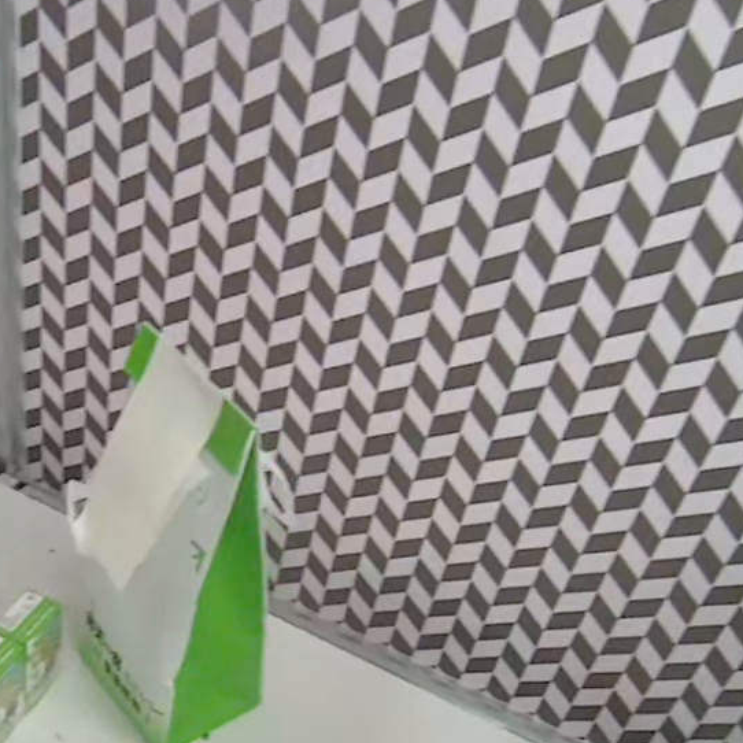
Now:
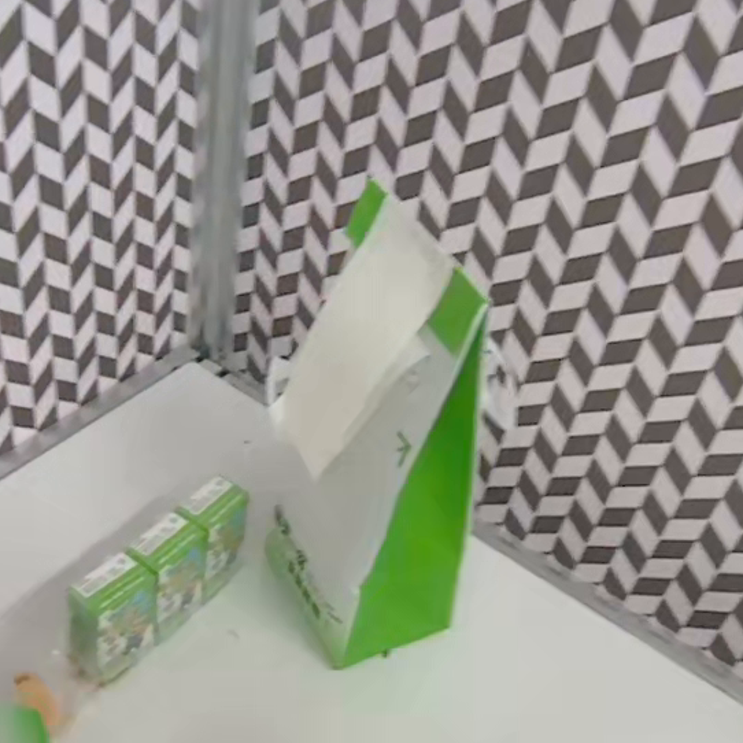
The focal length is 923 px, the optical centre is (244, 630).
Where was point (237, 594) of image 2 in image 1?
[59, 698]
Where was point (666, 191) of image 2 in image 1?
[396, 311]
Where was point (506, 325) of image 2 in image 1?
[278, 427]
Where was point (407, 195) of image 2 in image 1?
[178, 319]
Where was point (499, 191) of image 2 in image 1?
[257, 314]
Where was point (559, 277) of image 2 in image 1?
[319, 384]
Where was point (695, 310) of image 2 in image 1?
[433, 407]
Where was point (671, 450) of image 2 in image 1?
[431, 524]
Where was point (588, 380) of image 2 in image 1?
[355, 469]
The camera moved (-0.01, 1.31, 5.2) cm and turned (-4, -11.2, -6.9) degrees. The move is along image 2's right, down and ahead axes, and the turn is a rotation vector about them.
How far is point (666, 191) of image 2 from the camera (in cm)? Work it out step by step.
Same point in image 1: (396, 311)
Lens distortion: small, but non-square pixels can throw off triangulation
Depth by eye ≈ 57.7 cm
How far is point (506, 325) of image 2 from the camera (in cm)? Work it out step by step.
Same point in image 1: (278, 427)
Lens distortion: small, but non-square pixels can throw off triangulation
Depth by eye ≈ 68.6 cm
